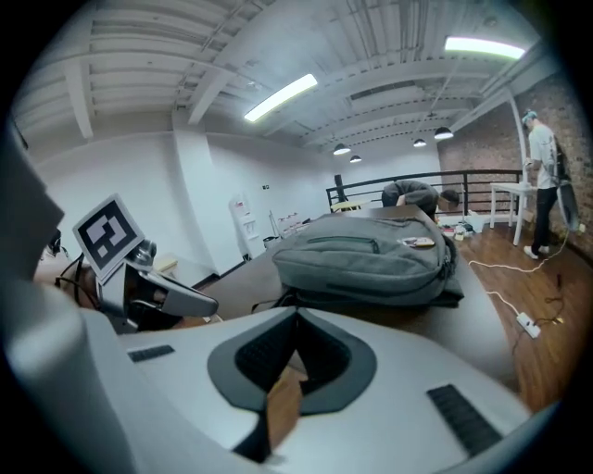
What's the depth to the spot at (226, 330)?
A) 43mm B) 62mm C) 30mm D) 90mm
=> B
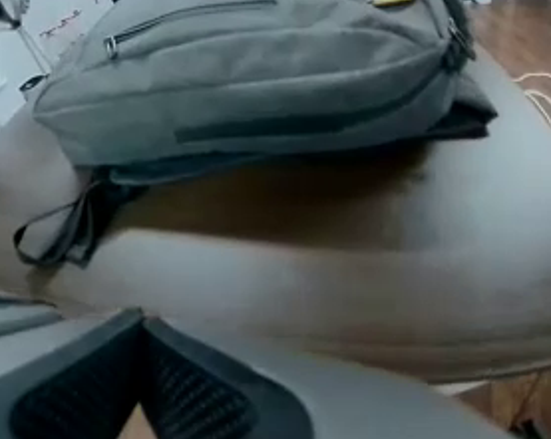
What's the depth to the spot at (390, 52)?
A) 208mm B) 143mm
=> A
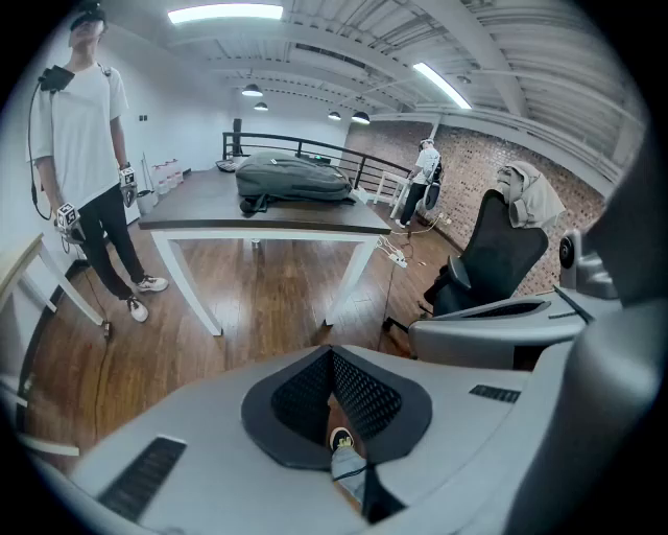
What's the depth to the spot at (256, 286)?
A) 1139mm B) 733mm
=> A
